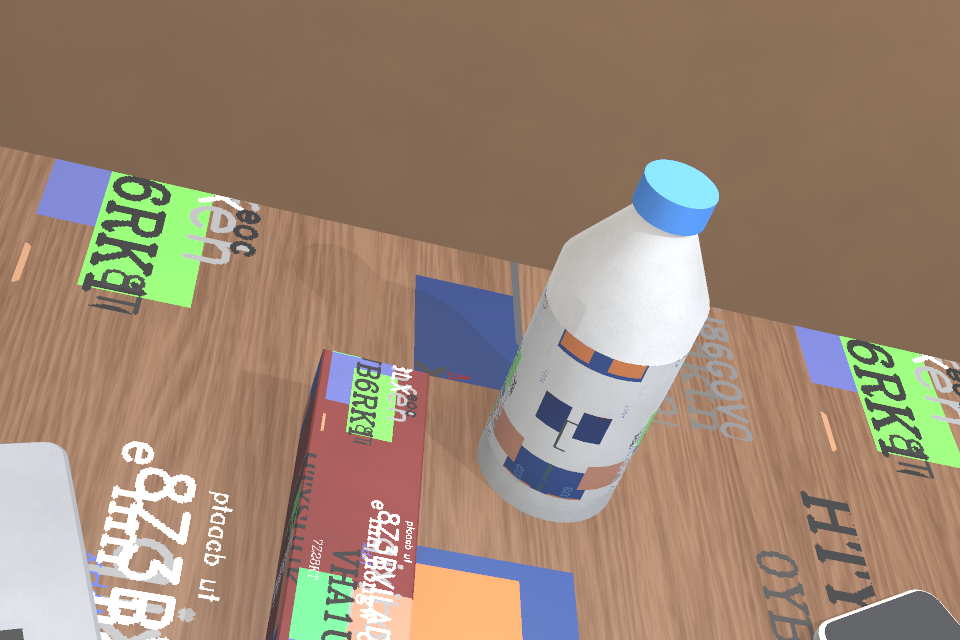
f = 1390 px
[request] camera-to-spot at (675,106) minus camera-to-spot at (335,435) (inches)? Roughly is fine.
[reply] Just about 7in.
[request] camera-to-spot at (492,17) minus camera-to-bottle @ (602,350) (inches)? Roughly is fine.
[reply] Just about 6in.
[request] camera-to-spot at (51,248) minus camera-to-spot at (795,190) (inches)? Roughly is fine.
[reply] Just about -5in.
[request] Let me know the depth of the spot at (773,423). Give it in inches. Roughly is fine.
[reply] It's about 27in away.
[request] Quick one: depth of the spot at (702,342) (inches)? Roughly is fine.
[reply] The spot at (702,342) sits about 29in away.
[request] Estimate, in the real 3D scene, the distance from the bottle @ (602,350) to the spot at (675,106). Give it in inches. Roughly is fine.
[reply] I get 9in.
